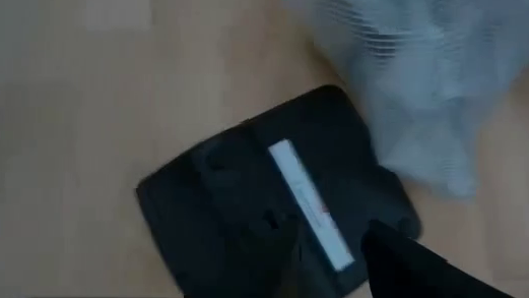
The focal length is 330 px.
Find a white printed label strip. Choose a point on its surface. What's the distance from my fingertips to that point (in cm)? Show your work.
Where the fingertips would meet: at (333, 233), depth ≈ 10.9 cm
White printed label strip: at (282, 151), depth ≈ 18.3 cm
Ahead = object depth − fingertip depth = 18.3 − 10.9 = 7.4 cm
Right of the fingertips ≈ -2.1 cm
Down from the fingertips ≈ -3.3 cm
Straight-line distance = √(ahead² + right² + down²) = √(7.4² + (-2.1)² + (-3.3)²) = 8.4 cm
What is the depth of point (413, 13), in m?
0.158
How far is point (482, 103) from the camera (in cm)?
19.6
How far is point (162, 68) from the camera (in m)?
0.207
